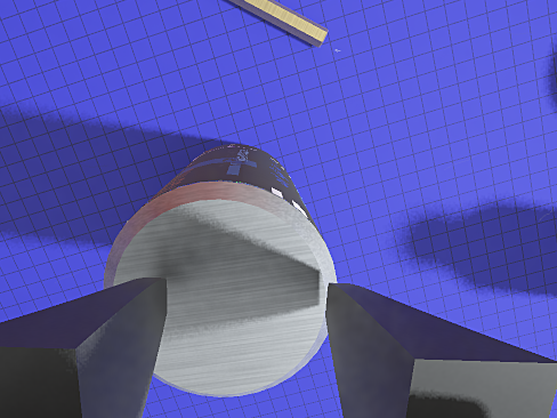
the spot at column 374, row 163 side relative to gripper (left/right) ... Right
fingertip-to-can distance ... 0.8 cm
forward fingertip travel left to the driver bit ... 12.2 cm
